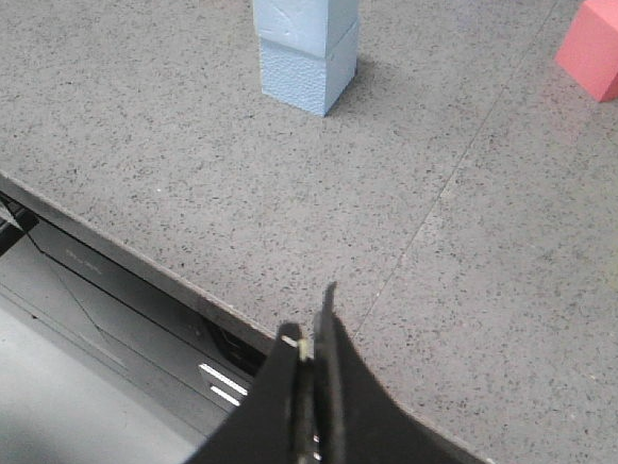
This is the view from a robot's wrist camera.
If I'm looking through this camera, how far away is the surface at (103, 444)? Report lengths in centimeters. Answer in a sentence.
The depth of the surface at (103, 444) is 108.6 cm.
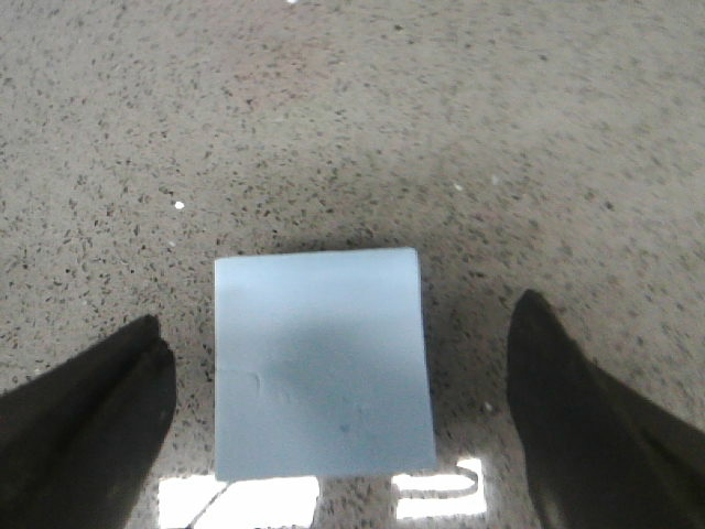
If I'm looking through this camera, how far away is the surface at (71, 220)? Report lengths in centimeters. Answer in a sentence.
The depth of the surface at (71, 220) is 22.2 cm.
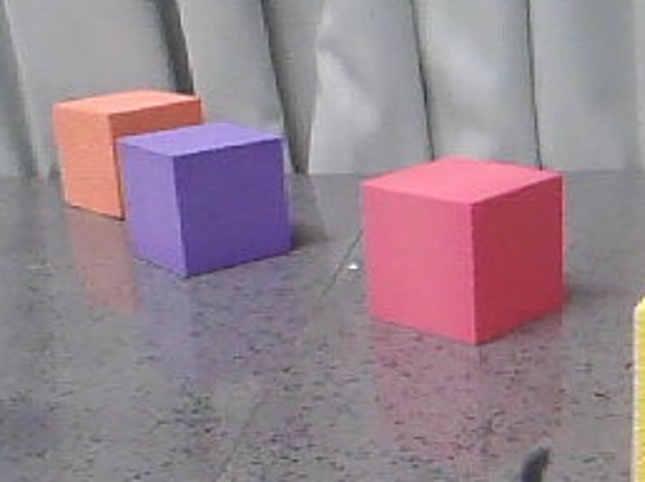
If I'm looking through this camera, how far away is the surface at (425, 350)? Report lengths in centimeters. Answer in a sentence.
The depth of the surface at (425, 350) is 49.0 cm.
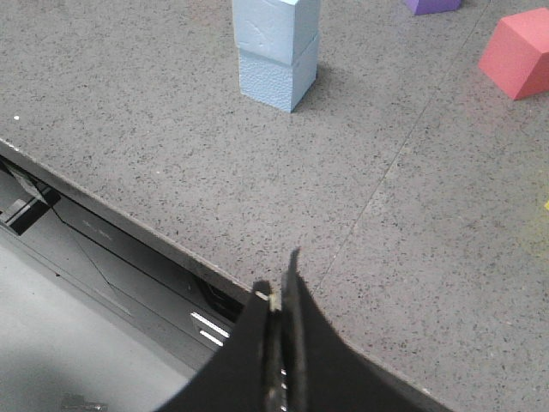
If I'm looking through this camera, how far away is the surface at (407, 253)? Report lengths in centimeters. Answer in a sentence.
The depth of the surface at (407, 253) is 34.4 cm.
